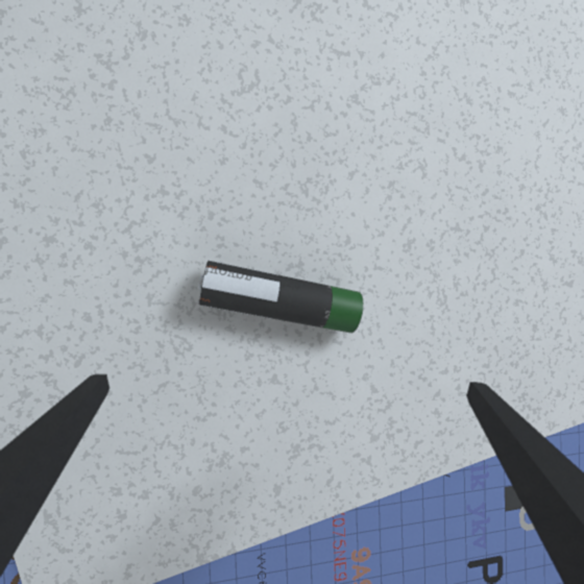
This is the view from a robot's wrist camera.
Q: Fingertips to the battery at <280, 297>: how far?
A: Around 5.2 cm, I'd say.
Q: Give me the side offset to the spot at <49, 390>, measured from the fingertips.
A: About 9.5 cm left.
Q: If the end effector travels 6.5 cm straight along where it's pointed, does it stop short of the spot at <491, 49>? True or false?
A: True.
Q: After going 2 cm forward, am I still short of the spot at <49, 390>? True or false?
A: True.
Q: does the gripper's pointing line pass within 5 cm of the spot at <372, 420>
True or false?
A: False.
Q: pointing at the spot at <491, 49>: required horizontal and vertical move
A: I'd say 9.6 cm right and 9.4 cm up.
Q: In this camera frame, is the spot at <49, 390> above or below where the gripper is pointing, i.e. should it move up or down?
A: Down in the wrist-cam view.
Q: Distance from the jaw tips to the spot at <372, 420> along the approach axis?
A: Around 5.4 cm forward.
